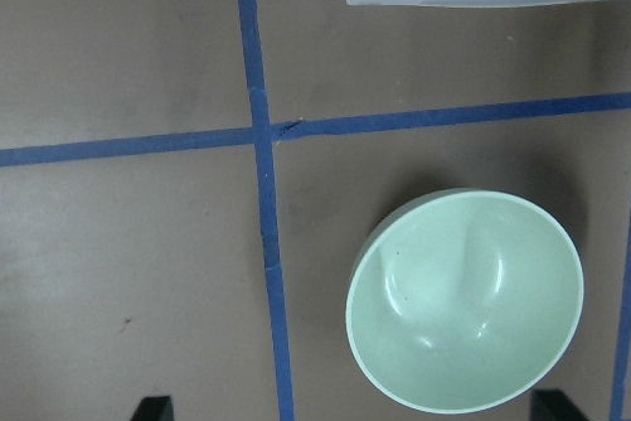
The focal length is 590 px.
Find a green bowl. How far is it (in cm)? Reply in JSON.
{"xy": [466, 294], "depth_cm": 37.3}
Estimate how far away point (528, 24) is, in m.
0.336
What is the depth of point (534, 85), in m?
0.346
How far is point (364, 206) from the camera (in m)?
0.358
